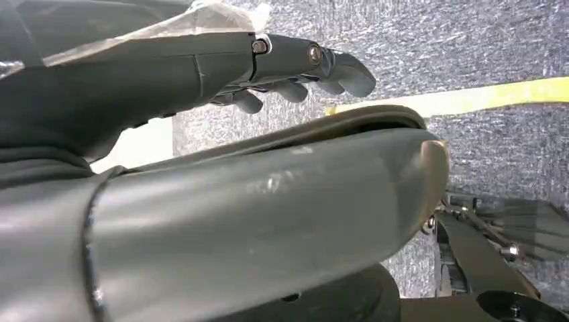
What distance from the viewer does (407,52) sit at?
0.685 m

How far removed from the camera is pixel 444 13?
62.9cm

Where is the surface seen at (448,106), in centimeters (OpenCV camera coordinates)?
(35.4, -12.6, 63.8)

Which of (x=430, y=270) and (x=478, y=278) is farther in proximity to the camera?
(x=430, y=270)

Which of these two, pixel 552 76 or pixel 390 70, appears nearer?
pixel 552 76

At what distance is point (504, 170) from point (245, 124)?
2.611 ft

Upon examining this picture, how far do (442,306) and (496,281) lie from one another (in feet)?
0.270

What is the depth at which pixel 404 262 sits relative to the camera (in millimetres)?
728

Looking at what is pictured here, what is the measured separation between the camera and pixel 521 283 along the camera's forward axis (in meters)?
0.234

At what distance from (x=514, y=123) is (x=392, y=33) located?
1.112 feet

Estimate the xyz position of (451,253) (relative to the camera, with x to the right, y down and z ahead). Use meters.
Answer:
(0.189, 0.107, 0.333)

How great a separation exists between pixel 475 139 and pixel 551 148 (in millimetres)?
122

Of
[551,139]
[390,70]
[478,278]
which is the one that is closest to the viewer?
[478,278]

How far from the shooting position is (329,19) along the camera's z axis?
80.9 centimetres

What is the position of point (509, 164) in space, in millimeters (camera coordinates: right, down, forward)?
(434, 3, 561)

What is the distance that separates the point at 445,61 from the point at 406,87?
96 millimetres

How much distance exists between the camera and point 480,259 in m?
0.294

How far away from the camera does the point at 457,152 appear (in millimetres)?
628

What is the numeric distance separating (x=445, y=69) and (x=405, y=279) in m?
0.519

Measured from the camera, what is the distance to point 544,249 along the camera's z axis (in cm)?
50.6

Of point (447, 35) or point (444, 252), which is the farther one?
point (447, 35)

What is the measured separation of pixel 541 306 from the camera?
20.2 cm

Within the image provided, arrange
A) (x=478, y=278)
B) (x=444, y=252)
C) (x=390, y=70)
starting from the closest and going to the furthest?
1. (x=478, y=278)
2. (x=444, y=252)
3. (x=390, y=70)
